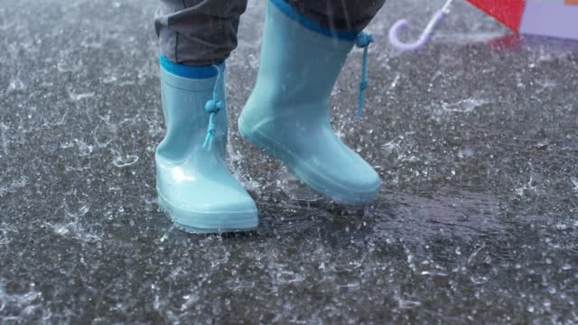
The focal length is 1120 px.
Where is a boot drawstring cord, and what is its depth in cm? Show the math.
Pixel: (213, 110)
Opposite edges: (208, 150), (219, 68)
Apparent size = √((219 - 208)² + (150 - 68)²) = 83 px
True size ≈ 10.2 cm
Depth = focal length · true size / apparent size = 1120 · 10.2 / 83 = 137.6 cm
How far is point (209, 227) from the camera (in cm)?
139.4
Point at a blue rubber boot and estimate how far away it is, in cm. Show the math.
Pixel: (199, 154)
Opposite edges: (182, 66), (211, 232)
Apparent size = √((211 - 182)² + (232 - 66)²) = 169 px
True size ≈ 21.1 cm
Depth = focal length · true size / apparent size = 1120 · 21.1 / 169 = 139.8 cm
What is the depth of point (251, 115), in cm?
150.8
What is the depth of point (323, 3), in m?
1.365
